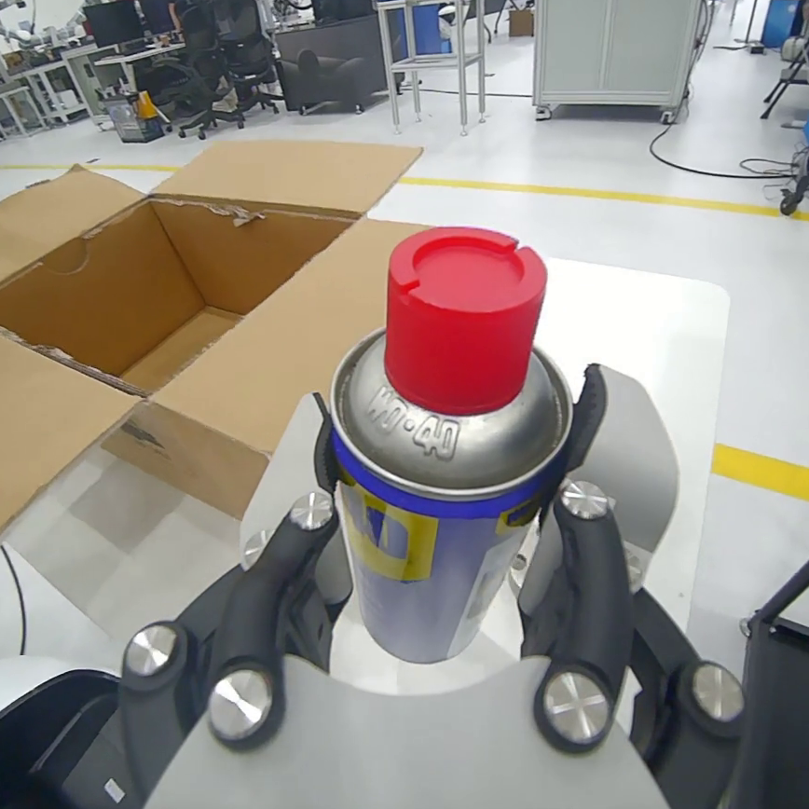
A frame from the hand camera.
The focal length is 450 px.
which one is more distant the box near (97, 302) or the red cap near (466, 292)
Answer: the box
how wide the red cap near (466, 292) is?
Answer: 0.029 meters
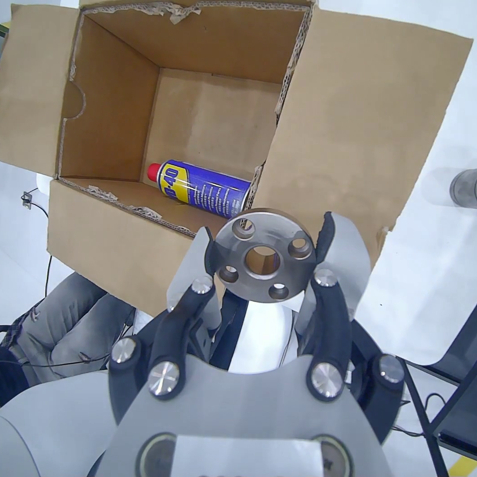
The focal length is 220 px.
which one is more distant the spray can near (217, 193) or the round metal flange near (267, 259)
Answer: the spray can
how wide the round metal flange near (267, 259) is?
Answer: 0.051 meters
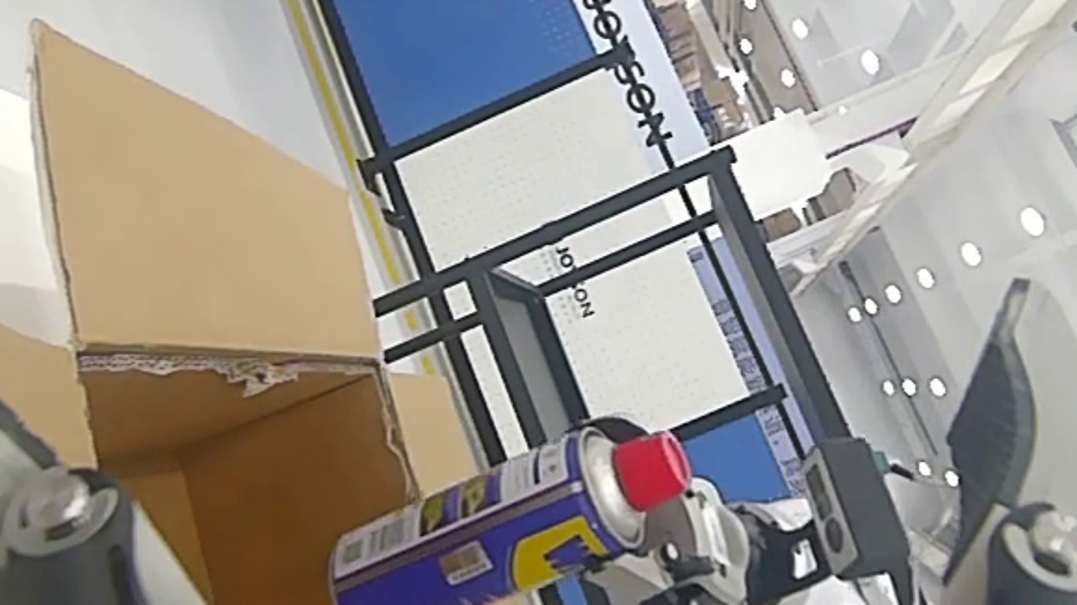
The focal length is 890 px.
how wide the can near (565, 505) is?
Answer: 0.061 meters
